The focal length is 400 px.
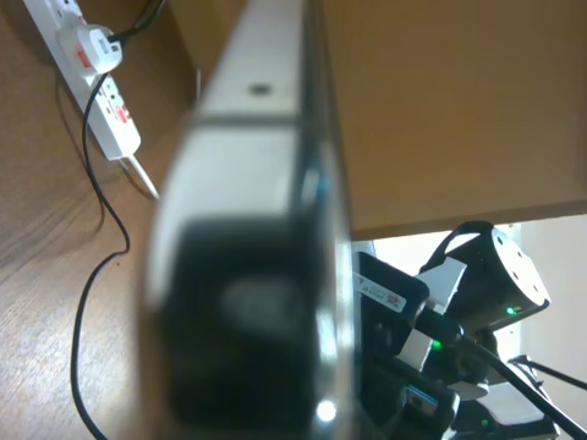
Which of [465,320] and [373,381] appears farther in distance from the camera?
[465,320]

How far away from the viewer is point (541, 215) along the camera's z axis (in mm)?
873

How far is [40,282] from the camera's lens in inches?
14.64

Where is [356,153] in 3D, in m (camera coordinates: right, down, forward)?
(0.140, -0.148, 0.880)

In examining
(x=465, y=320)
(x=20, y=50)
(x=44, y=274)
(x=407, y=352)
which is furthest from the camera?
(x=20, y=50)

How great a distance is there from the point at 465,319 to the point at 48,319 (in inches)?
14.21

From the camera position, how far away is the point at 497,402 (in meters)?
0.447

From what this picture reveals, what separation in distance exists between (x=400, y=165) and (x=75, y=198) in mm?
661

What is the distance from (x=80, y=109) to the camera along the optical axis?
47.0 cm

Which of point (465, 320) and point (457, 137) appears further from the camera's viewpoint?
point (457, 137)

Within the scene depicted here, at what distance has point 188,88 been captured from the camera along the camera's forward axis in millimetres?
786

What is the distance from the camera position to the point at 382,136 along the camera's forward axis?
2.788 ft

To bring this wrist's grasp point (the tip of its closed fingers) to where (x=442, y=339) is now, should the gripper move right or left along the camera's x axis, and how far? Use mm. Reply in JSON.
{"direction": "right", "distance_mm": 73}

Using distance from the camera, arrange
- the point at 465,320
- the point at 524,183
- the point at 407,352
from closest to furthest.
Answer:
the point at 407,352
the point at 465,320
the point at 524,183

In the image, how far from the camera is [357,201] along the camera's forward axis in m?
0.948

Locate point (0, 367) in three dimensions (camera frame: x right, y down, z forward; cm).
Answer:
(-23.5, 11.8, 31.9)

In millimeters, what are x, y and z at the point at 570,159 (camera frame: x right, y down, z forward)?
(572, -125, 805)

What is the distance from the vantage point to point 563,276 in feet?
9.595

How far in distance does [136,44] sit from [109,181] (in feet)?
0.866

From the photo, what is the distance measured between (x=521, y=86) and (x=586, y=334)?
3.226 metres

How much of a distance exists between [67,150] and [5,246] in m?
0.136

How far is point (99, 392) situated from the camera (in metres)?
0.413

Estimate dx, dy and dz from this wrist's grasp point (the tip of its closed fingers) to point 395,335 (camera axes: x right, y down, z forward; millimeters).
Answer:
(50, 23, 98)

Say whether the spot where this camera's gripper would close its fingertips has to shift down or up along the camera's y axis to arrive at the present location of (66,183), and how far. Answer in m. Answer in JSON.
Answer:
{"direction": "up", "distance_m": 0.073}

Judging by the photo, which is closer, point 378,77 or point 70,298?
point 70,298

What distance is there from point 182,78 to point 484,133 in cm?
61.7

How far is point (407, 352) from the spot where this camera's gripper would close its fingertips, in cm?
14.2
